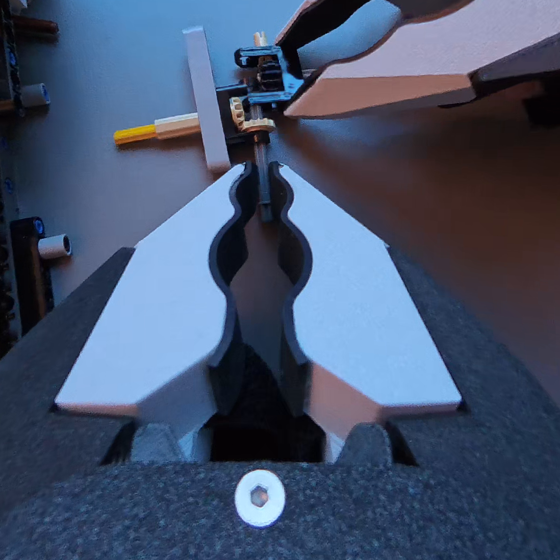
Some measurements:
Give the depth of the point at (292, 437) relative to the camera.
149 millimeters

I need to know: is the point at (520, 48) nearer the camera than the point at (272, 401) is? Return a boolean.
true

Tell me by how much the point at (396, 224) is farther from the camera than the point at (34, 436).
94 millimeters

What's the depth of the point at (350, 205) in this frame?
155 millimeters

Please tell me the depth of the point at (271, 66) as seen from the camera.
140 millimeters

